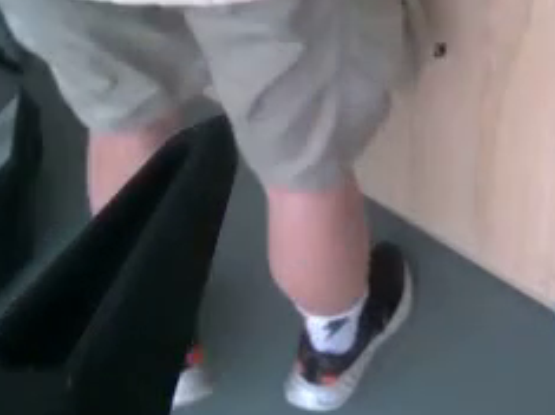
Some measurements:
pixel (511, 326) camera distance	39.2 inches
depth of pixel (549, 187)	32.0 inches
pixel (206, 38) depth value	24.2 inches
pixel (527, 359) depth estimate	38.0 inches
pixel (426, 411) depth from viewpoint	37.6 inches
